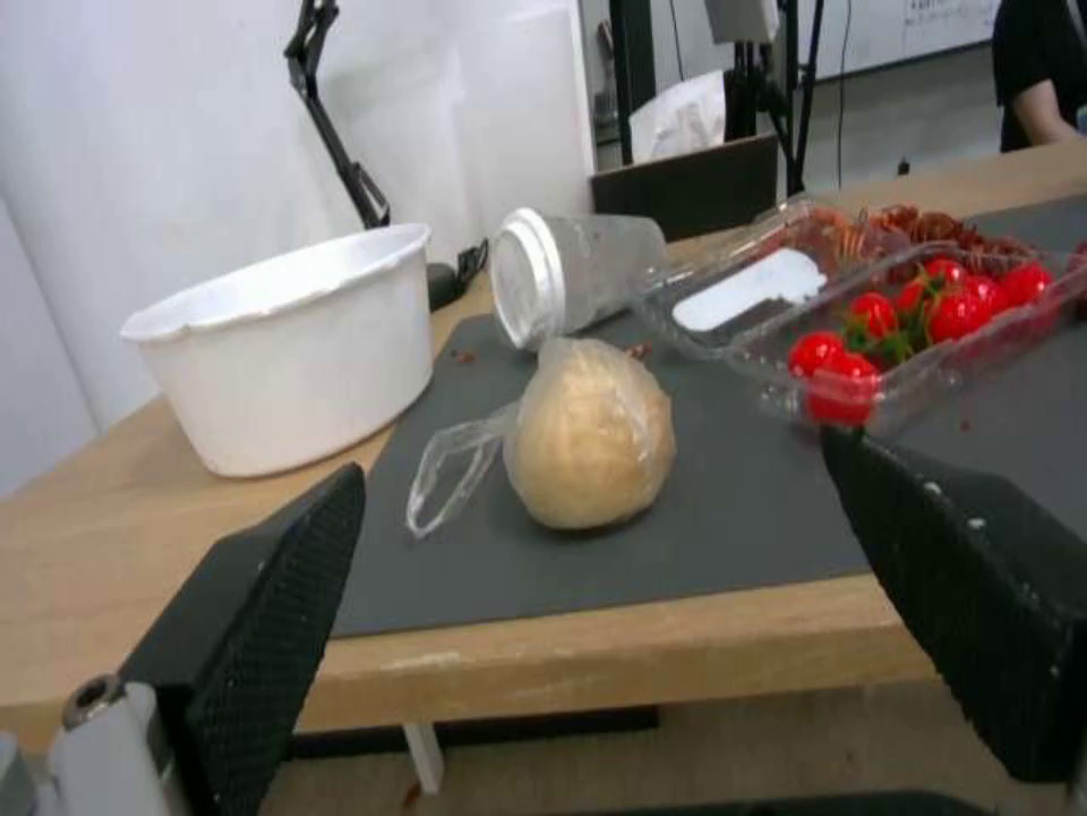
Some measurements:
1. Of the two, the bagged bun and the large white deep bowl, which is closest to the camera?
Of the bagged bun and the large white deep bowl, the camera is closer to the bagged bun.
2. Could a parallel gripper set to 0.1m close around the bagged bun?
yes
